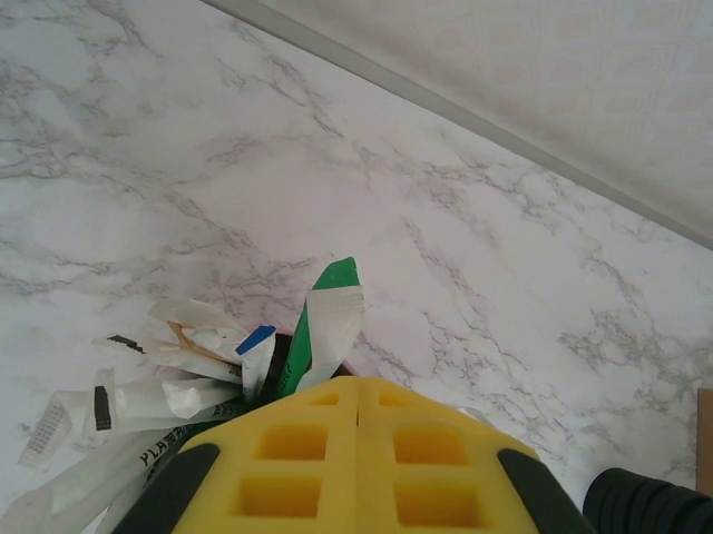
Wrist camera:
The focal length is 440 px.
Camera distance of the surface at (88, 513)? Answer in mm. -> 109
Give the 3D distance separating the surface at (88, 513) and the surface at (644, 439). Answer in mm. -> 518
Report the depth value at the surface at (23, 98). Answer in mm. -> 288
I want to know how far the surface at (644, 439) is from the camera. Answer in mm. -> 451
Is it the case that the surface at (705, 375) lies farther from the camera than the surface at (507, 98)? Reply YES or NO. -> YES
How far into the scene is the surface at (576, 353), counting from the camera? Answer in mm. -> 433
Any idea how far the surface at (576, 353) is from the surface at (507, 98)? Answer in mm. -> 259
